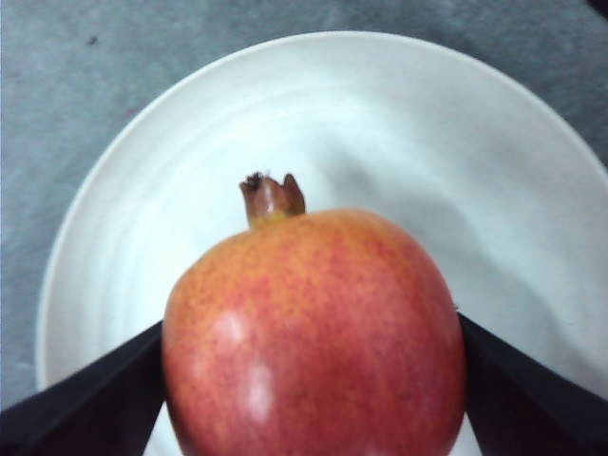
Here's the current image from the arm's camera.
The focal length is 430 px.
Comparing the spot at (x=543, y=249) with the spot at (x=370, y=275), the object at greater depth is the spot at (x=543, y=249).
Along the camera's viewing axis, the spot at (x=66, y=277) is 0.159 m out.
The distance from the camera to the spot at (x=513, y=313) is 0.149 m.
